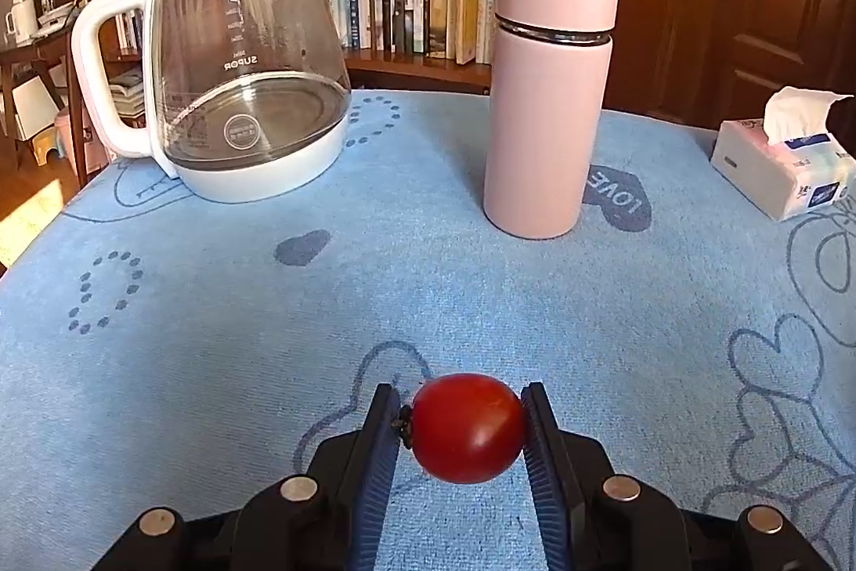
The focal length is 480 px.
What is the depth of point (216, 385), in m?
0.205
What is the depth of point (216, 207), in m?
0.303
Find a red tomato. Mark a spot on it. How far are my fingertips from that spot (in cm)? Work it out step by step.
Where the fingertips would meet: pixel (459, 399), depth ≈ 13.1 cm
Red tomato: pixel (469, 428), depth ≈ 11.0 cm
Ahead = object depth - fingertip depth = 11.0 - 13.1 = -2.1 cm
Right of the fingertips ≈ 0.2 cm
Down from the fingertips ≈ 0.2 cm
Total distance = √(ahead² + right² + down²) = √((-2.1)² + 0.2² + 0.2²) = 2.1 cm
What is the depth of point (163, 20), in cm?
24.0
